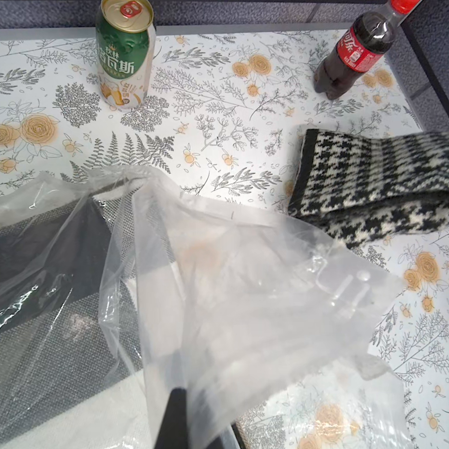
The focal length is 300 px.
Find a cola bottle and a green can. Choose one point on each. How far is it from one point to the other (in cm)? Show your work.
Cola bottle: at (365, 42), depth ≈ 42.2 cm
Green can: at (126, 16), depth ≈ 31.0 cm
Offset in the image plane ≈ 31.6 cm
Depth offset = 42.2 − 31.0 = 11.2 cm
Straight-line distance = √(offset in the image plane² + depth offset²) = √(31.6² + 11.2²) = 33.5 cm
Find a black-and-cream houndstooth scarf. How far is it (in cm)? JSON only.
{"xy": [374, 188], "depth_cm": 36.2}
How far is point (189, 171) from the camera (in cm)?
41.0
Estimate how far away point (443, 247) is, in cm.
48.7
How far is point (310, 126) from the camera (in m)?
0.49
